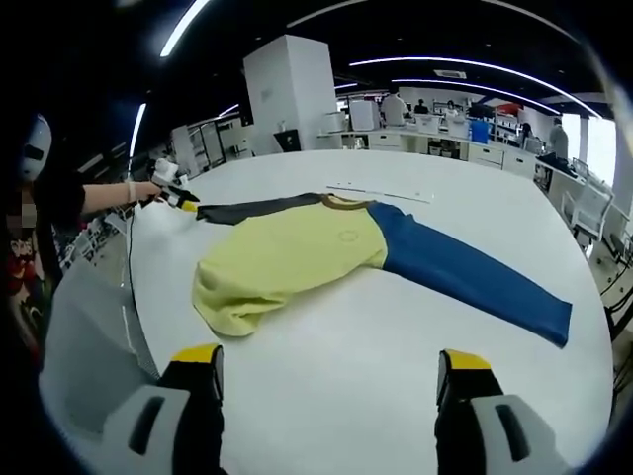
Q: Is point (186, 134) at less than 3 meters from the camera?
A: no
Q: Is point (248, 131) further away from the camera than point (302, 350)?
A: yes
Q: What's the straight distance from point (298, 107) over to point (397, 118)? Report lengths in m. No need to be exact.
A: roughly 2.0 meters
